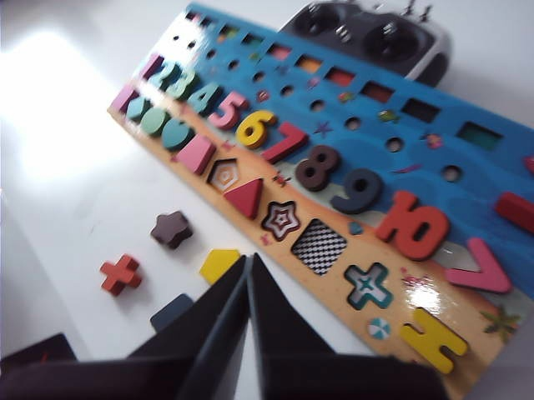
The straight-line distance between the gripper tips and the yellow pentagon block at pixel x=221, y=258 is seventeen centimetres.
